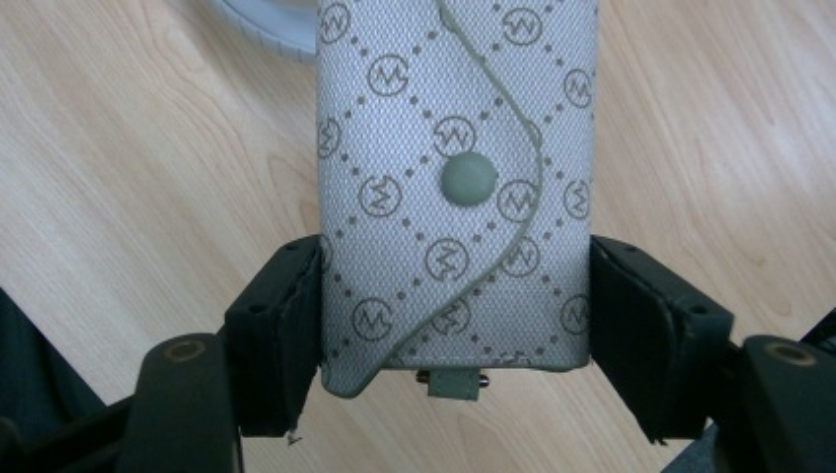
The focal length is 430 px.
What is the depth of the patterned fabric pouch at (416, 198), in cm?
8.7
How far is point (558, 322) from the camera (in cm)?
8.8
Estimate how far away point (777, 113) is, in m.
0.288
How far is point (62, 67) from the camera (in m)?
0.200
